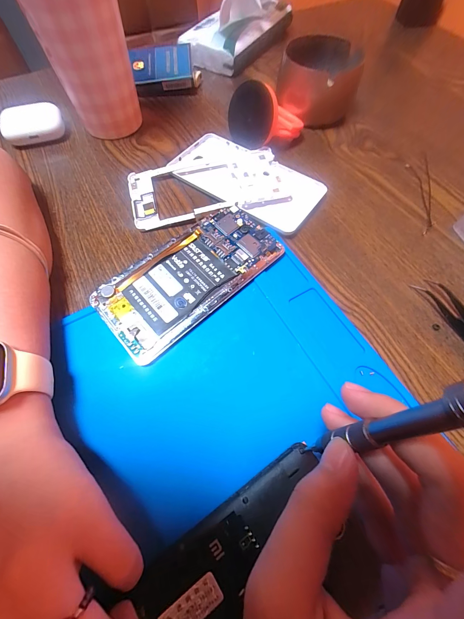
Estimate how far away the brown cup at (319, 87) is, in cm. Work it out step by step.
Edge pixels: (318, 34), (318, 128)
True size parallel to the image plane ~ 10.5 cm
Size in the image = 128 - 34 = 94 px
Focal length ~ 260 px
Depth = focal length * true size / size in the image = 260 * 10.5 / 94 = 29.0 cm
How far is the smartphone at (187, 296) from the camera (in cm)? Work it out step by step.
Edge pixels: (112, 333), (254, 218)
True size parallel to the image plane ~ 14.1 cm
Size in the image = sqrt((254 - 112)**2 + (333 - 218)**2) = 183 px
Depth = focal length * true size / size in the image = 260 * 14.1 / 183 = 20.0 cm
